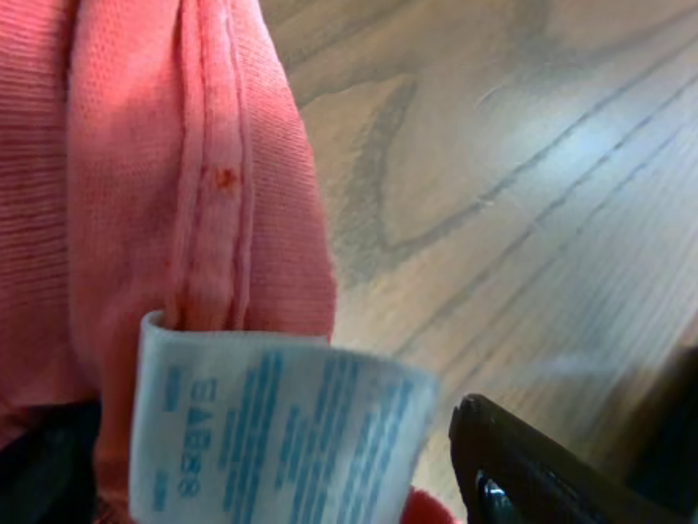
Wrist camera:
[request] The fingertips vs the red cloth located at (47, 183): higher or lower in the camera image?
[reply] Lower.
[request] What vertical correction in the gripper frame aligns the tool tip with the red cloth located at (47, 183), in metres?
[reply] Up by 0.040 m.
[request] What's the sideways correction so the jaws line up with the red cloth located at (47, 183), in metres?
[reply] Left by 0.045 m.
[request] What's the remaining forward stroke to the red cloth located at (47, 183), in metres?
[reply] About 0.023 m.
